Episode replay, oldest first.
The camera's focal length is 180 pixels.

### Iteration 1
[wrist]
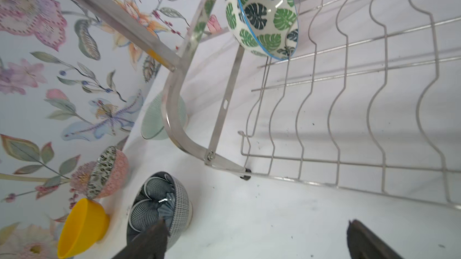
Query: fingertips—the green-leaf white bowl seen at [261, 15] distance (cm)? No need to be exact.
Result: 27 centimetres

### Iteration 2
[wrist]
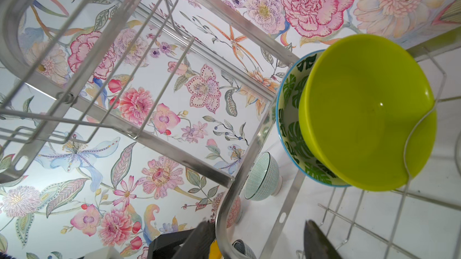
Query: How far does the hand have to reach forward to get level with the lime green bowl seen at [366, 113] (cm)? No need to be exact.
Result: 10 centimetres
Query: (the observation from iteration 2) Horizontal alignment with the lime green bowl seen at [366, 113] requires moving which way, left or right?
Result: right
